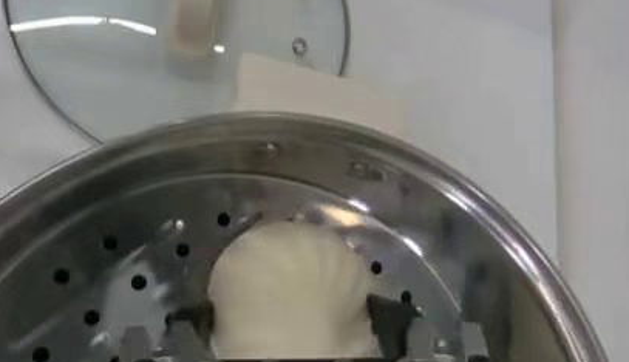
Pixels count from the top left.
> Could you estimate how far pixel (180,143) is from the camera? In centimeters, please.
21.7
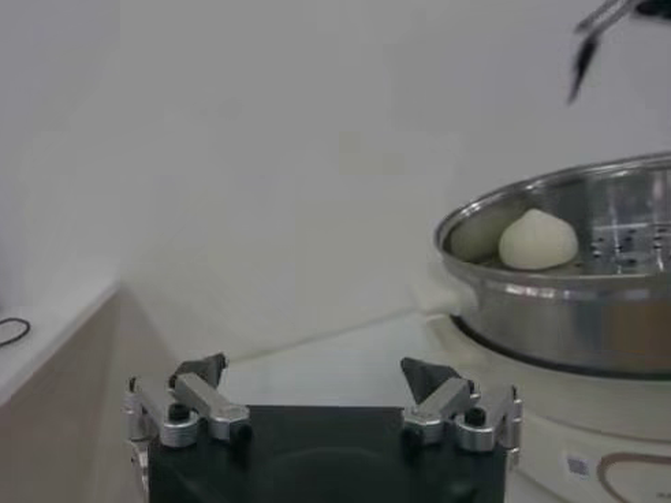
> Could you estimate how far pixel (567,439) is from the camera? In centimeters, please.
37.1
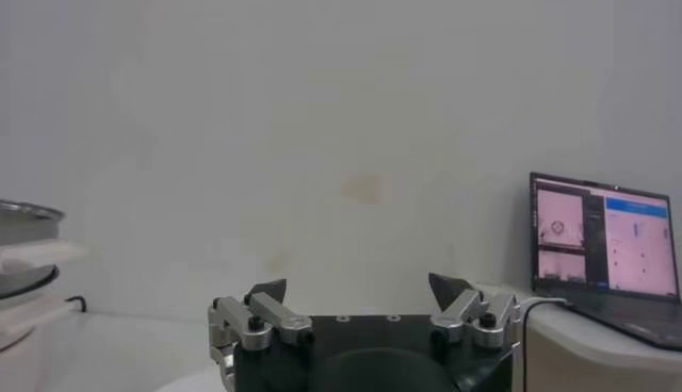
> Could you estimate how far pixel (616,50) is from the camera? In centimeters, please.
79.9
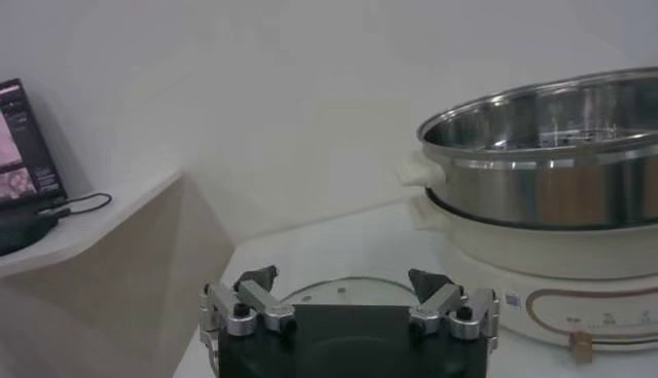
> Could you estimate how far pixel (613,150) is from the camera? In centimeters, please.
25.3
